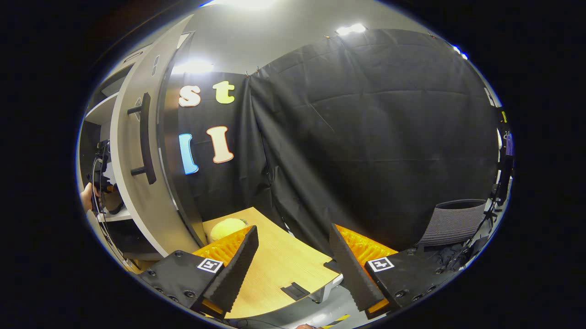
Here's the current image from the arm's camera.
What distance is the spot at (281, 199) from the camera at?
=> 1058 mm.
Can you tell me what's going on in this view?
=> A gripper with two orange and black fingers is reaching towards a light wooden surface with a round yellow object on it. Behind it hangs a large black cloth with some colourful letters to the left. A pale cabinet or door with a dark handle stands at the far left.
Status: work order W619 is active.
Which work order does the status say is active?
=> The active work order is W619.
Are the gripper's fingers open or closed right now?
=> Open
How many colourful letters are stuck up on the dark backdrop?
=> There are four letters on the backdrop.
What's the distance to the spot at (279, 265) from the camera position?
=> 440 mm.
